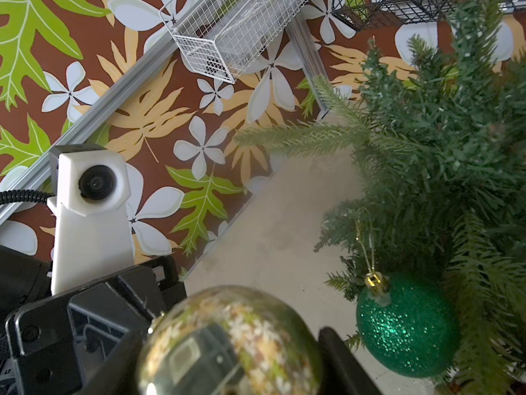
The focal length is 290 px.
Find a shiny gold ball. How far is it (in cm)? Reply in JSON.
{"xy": [231, 371], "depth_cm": 6.5}
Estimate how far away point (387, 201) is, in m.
0.185
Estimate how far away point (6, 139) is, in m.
0.510
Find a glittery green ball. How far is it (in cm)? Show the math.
Location: (409, 331)
Edges: (368, 350), (450, 304)
Size in the image = sqrt((450 - 368)^2 + (350 - 304)^2) = 94 px
True size ≈ 5.5 cm
Depth = focal length * true size / size in the image = 290 * 5.5 / 94 = 17.0 cm
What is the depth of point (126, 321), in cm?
13.7
